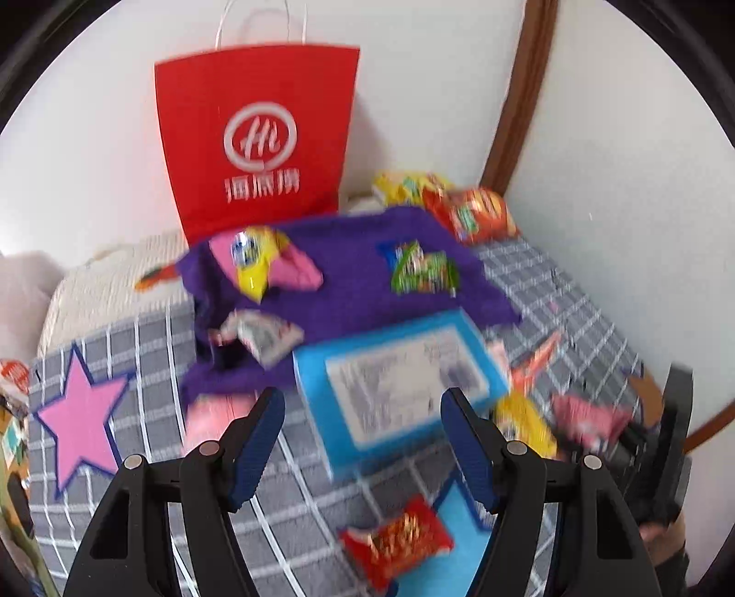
100 cm — is the spot at x=353, y=154 closer than that to the camera? Yep
Is the blue box at x=395, y=381 or the spot at x=492, y=455 the nearer one? The spot at x=492, y=455
Depth estimate for the spot at x=508, y=162, please. In centimetres, please. 56.8 cm
Is the spot at x=240, y=399 in excess of 30 cm from the lens? Nope
how about the spot at x=511, y=138, is it farther than 120 cm from the camera Nope
Tell me which of the spot at x=121, y=291 and the spot at x=190, y=464 sits nearer to the lens. The spot at x=190, y=464
What's the 3D distance the blue box at x=395, y=381 to the spot at x=508, y=162, in centimetres? 68.0 cm
